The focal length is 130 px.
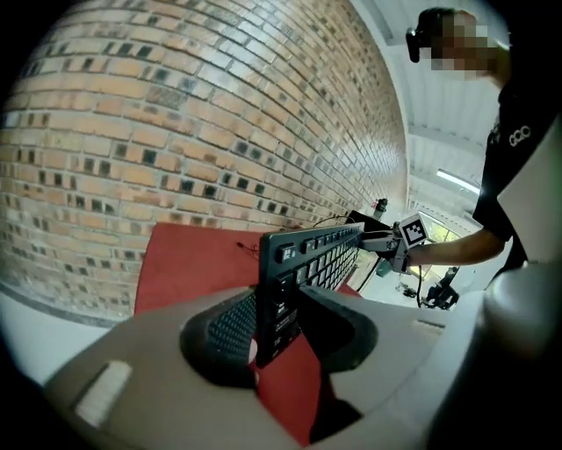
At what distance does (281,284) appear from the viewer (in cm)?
8.8

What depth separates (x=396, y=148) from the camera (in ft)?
4.180

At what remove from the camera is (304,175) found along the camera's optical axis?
63.9cm

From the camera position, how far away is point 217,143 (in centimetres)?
37.3

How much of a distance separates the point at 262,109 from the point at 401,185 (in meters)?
3.298

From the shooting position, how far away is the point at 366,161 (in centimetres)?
93.8

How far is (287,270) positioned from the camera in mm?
97

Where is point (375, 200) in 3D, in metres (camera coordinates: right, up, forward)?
(1.196, 0.275, 1.463)

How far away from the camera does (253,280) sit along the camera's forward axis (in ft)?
1.042

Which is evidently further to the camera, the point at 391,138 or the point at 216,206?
the point at 391,138

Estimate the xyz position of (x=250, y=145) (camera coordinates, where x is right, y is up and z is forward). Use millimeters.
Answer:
(-110, 280, 436)

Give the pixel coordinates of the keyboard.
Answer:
(307, 259)

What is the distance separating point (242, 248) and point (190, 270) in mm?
198

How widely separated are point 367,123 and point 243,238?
113.8 centimetres

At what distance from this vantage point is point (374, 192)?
1.321m

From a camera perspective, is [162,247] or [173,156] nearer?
[162,247]

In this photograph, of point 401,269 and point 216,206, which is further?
point 216,206

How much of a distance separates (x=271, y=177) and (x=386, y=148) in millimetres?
1430
